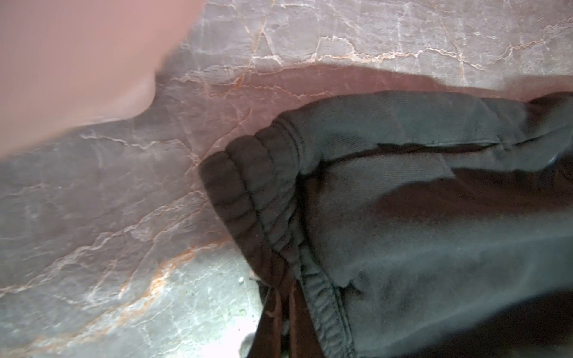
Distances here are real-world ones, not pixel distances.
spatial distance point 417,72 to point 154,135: 19.9 cm
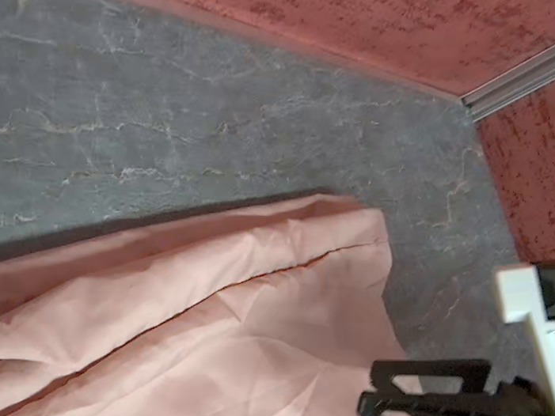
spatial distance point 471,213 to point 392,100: 17.7 cm
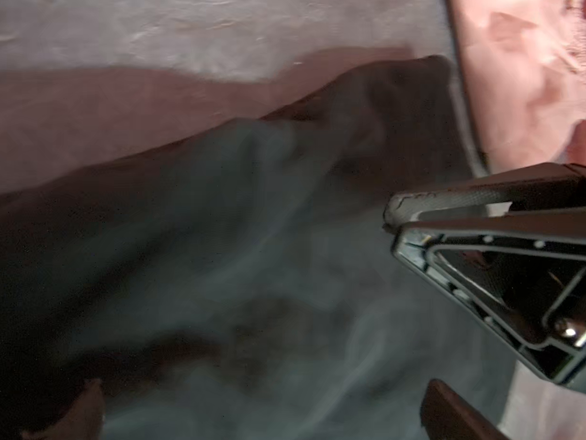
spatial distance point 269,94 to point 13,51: 13.9 cm
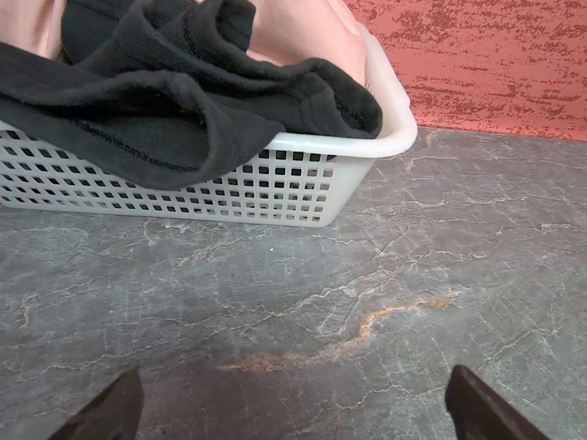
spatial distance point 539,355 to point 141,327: 26.8 cm
